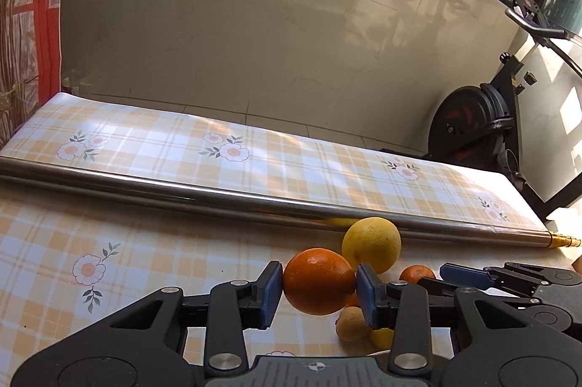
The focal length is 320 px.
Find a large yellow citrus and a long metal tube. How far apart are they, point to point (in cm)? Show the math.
Large yellow citrus: pixel (373, 239), depth ≈ 27.9 cm
Long metal tube: pixel (118, 188), depth ≈ 25.9 cm
Offset across the image ≈ 24.6 cm
Depth offset = 27.9 − 25.9 = 2.0 cm
Straight-line distance = √(offset across the image² + depth offset²) = √(24.6² + 2.0²) = 24.7 cm
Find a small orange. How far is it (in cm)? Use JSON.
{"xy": [319, 281], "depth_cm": 13.6}
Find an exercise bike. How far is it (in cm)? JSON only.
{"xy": [474, 131], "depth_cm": 118.0}
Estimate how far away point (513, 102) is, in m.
1.030
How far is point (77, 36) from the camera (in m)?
0.991
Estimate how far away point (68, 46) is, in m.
1.002
